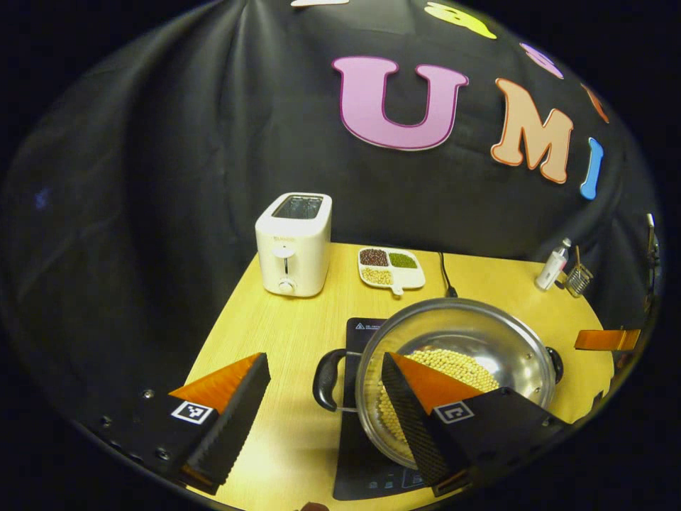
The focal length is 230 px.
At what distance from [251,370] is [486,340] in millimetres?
282

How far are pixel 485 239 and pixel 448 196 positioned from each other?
0.209 metres

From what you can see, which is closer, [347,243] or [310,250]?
[310,250]

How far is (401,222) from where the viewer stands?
1.929 ft

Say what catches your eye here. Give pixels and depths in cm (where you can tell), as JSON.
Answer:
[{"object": "induction cooktop", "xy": [367, 455]}, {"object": "pot", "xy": [452, 368], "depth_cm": 22.2}]

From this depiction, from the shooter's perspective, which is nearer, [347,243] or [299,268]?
[299,268]

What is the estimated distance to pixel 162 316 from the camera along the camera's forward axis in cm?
40.2

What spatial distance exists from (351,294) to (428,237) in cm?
30.9

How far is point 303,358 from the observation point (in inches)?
12.17

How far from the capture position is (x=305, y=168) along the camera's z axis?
0.522 m

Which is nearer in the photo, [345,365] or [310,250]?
[345,365]

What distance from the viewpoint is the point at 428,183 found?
0.510 metres

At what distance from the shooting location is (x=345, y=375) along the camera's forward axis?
269 mm

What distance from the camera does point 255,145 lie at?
1.565 ft

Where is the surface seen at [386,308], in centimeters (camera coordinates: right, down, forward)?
(9.1, 11.5, 42.2)

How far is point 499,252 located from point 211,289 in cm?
92.3

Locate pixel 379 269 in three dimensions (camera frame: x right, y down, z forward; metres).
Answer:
(0.089, 0.036, 0.513)

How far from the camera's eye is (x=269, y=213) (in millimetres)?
398
